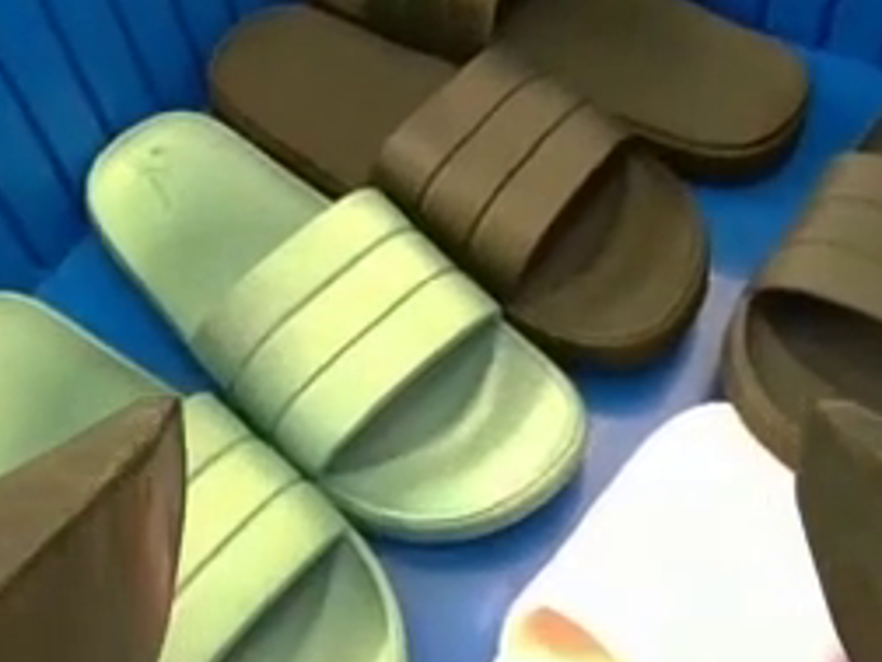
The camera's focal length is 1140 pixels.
Input: In a Cartesian frame with y pointing up over the image, would subtracting the y of the dark slide at (x=516, y=173) from the y of the green slide at (x=362, y=355) give a negative or positive number?
Output: Negative.
Input: Which horizontal direction in the camera image points from the dark slide at (x=516, y=173) toward the green slide at (x=362, y=355): right or left?
Output: Left.
Input: Would denying that the dark slide at (x=516, y=173) is to the left of the green slide at (x=362, y=355) be a mistake?
Output: No.
